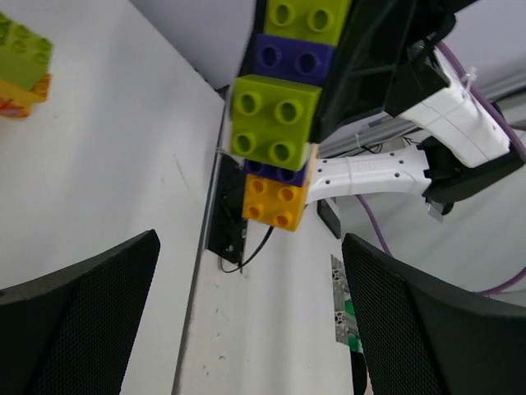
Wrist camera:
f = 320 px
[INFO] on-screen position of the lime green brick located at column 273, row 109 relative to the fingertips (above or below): Above
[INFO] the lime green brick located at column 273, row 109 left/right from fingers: Right by 0.010 meters
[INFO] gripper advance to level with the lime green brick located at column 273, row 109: 0.027 meters
